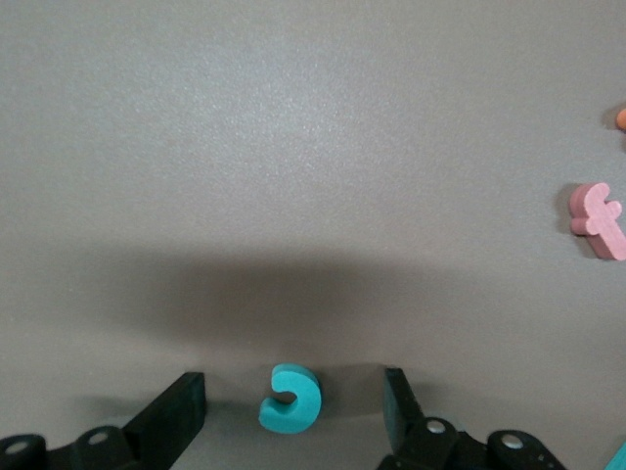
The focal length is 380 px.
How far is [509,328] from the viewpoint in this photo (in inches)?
6.04

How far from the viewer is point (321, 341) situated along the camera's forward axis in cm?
14.6

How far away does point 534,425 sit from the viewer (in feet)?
0.52

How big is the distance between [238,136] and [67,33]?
6.5cm

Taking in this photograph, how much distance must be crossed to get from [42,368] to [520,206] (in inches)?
7.49

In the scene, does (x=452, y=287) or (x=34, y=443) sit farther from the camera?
(x=452, y=287)

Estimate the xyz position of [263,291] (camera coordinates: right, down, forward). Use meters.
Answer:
(-0.020, 0.019, 0.142)

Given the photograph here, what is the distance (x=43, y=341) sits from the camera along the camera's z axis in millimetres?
135

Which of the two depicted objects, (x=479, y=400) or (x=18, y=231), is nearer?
(x=18, y=231)

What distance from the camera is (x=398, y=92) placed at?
5.50 inches

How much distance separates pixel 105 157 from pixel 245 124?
5.0 cm

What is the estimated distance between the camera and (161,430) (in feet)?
0.39

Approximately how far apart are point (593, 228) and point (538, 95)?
5.5 cm

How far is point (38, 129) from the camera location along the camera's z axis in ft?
0.42

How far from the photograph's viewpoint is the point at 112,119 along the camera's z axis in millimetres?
130

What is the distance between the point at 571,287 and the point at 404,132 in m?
0.10

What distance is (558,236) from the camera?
0.15 m

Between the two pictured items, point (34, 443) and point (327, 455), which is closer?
point (34, 443)

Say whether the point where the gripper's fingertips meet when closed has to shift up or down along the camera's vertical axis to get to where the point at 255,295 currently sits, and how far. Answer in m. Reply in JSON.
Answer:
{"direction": "up", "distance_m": 0.041}

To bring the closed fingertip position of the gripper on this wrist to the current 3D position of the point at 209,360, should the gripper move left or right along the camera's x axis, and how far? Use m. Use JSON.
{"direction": "left", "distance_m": 0.030}

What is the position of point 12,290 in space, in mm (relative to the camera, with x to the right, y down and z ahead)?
(-107, 18, 132)

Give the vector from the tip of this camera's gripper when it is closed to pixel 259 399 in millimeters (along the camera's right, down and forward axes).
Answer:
(-11, -1, -18)

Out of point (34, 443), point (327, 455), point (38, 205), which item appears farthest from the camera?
point (327, 455)

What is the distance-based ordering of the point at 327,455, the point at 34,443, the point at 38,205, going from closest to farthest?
the point at 34,443, the point at 38,205, the point at 327,455

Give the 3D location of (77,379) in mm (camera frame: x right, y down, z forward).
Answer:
(-87, 51, 138)

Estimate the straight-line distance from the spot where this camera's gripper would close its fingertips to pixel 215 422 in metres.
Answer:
0.04

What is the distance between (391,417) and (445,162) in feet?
0.32
